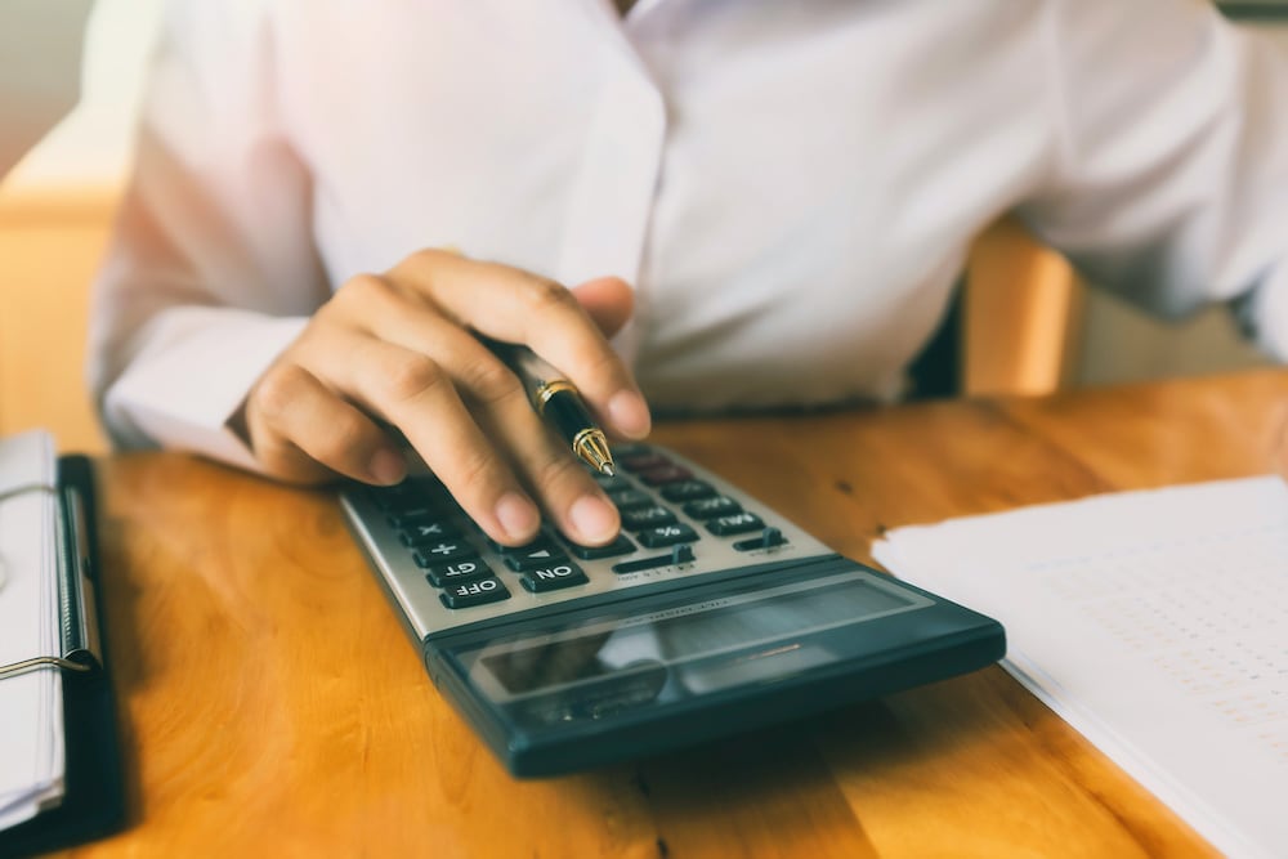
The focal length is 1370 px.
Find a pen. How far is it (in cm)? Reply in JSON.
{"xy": [558, 405], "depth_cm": 41.2}
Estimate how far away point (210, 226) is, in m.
0.61
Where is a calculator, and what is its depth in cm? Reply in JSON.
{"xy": [649, 620], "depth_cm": 35.9}
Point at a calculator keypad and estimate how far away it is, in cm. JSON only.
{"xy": [557, 564], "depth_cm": 38.7}
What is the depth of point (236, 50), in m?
0.58
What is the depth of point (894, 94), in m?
0.59
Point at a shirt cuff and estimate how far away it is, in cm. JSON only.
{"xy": [196, 380], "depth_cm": 52.2}
